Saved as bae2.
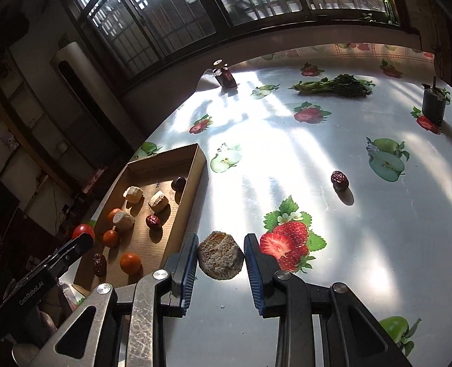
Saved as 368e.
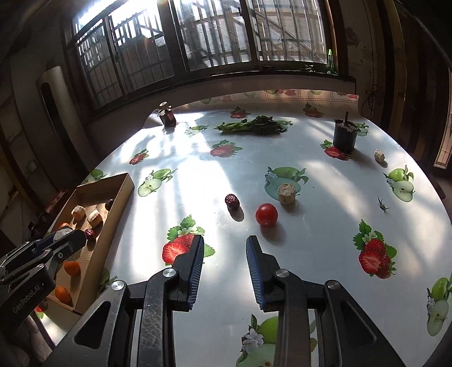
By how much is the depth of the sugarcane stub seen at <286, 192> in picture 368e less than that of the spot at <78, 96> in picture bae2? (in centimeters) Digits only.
106.9

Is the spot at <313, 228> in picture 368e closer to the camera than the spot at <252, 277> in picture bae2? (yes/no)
no

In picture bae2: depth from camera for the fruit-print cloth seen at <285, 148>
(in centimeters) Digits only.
29.4

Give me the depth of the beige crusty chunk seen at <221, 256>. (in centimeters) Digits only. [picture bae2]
10.2

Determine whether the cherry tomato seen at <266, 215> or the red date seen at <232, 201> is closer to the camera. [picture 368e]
cherry tomato

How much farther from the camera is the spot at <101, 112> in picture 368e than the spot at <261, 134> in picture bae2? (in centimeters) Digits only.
112.8

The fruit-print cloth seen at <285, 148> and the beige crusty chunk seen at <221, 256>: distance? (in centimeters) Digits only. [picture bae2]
23.6

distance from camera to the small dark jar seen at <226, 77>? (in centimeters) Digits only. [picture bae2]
58.4

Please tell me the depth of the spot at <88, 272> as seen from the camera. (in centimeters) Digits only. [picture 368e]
17.3

